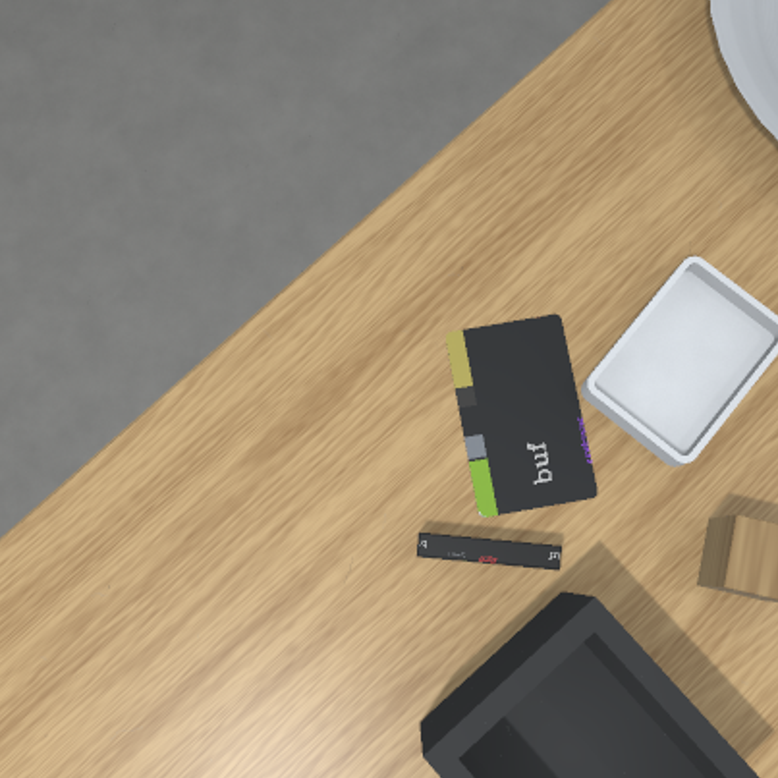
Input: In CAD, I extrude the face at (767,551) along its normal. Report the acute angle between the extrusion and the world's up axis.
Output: 0 degrees
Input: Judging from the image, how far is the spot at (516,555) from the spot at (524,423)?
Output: 6.1 cm
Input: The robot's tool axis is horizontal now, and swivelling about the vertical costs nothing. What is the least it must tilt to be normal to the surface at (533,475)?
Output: 90 degrees
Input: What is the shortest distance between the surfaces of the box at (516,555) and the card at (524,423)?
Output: 1.0 cm
